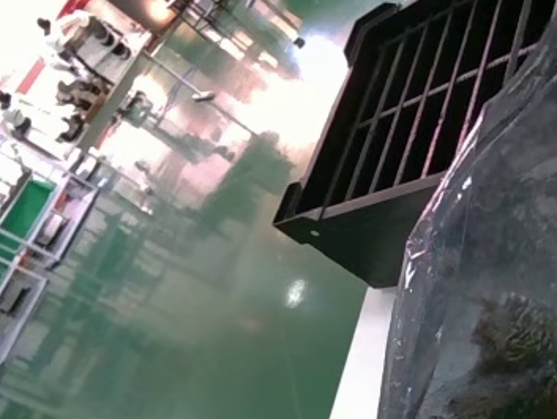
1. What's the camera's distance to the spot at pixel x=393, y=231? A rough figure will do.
Approx. 61 cm.
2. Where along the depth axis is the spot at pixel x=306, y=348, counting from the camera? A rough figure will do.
Approx. 240 cm.
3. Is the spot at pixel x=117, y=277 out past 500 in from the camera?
No.
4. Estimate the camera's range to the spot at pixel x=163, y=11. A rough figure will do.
Approx. 729 cm.
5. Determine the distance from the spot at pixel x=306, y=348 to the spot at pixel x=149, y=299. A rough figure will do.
Approx. 195 cm.
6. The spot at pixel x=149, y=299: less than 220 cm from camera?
No.
